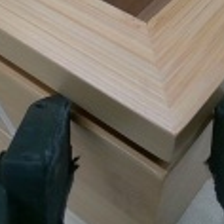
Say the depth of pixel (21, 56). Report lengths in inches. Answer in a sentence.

The distance from the camera to pixel (21, 56) is 3.6 in.

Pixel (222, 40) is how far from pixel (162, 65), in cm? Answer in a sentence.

The estimated distance from pixel (222, 40) to pixel (162, 65) is 1.6 cm.

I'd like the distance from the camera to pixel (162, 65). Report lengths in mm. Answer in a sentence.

In camera coordinates, pixel (162, 65) has a depth of 85 mm.

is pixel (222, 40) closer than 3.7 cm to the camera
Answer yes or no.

no

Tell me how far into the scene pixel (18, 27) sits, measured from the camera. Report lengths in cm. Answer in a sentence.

Seen from the camera, pixel (18, 27) lies at a depth of 8.9 cm.

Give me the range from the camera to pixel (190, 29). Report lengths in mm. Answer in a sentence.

Pixel (190, 29) appears at a camera distance of 92 mm.

